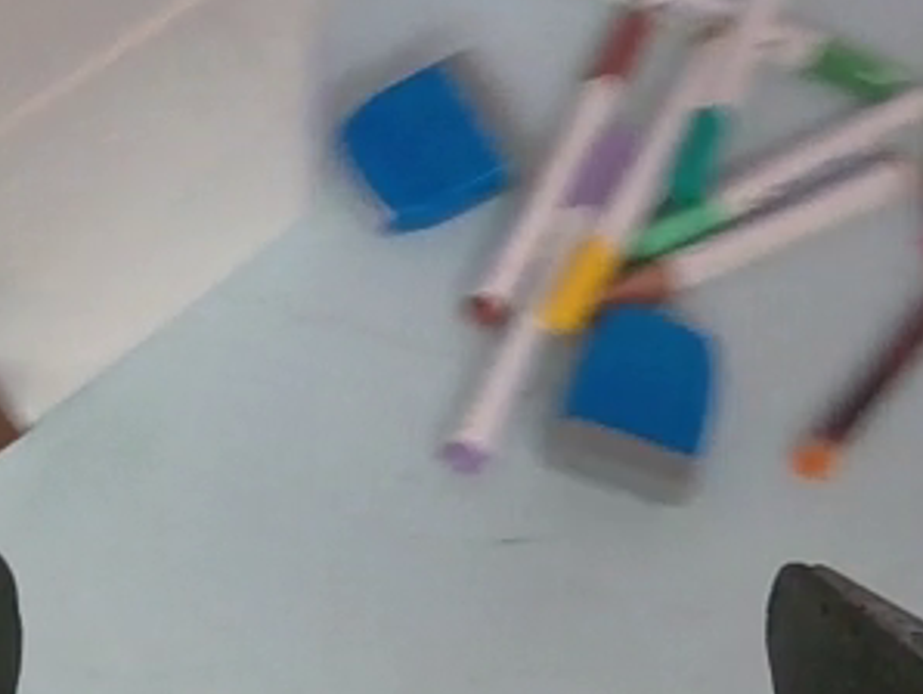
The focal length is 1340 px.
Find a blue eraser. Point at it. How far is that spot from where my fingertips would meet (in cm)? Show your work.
Where the fingertips would meet: pixel (383, 604), depth ≈ 14.9 cm
Blue eraser: pixel (413, 137), depth ≈ 41.1 cm
Forward = object depth − fingertip depth = 41.1 − 14.9 = 26.2 cm
Right of the fingertips ≈ 0.6 cm
Down from the fingertips ≈ -11.3 cm
Straight-line distance = √(forward² + right² + down²) = √(26.2² + 0.6² + (-11.3)²) = 28.5 cm
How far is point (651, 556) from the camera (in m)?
0.40
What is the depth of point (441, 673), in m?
0.39
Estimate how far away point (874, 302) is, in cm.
42.9
